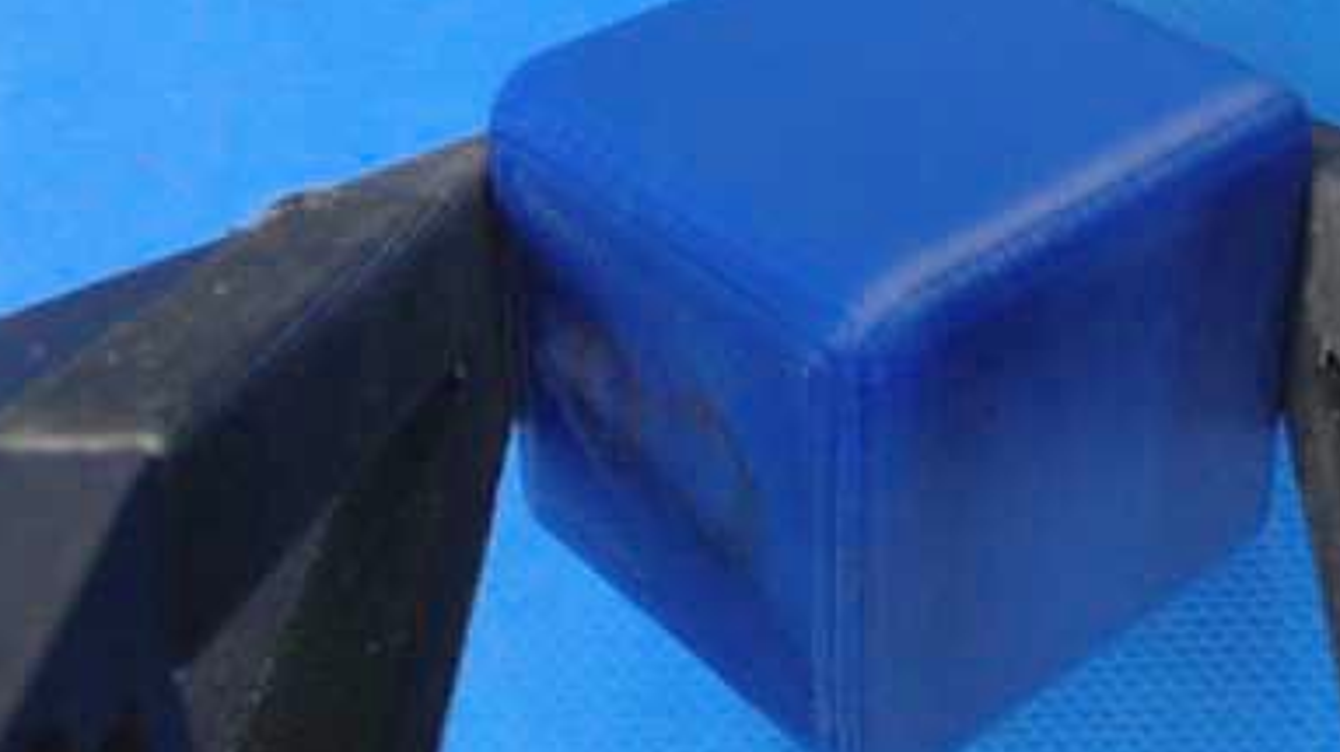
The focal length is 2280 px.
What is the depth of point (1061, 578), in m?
0.143
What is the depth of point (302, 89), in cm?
19.6
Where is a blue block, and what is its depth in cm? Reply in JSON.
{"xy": [904, 323], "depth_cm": 12.4}
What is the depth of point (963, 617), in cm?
13.8
